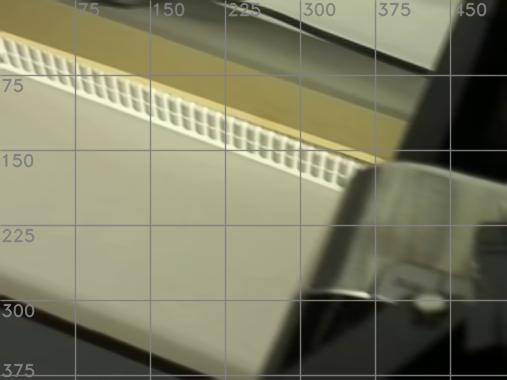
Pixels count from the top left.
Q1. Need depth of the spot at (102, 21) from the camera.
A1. around 75 centimetres

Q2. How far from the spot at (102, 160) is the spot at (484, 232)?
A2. around 60 centimetres

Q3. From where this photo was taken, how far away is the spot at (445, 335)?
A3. around 11 centimetres

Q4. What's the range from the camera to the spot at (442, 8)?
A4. around 65 centimetres

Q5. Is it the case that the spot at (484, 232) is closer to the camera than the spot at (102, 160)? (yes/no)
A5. yes

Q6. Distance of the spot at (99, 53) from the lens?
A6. around 73 centimetres

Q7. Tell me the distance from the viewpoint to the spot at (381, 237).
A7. around 20 centimetres

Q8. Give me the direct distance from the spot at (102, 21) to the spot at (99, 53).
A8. around 4 centimetres

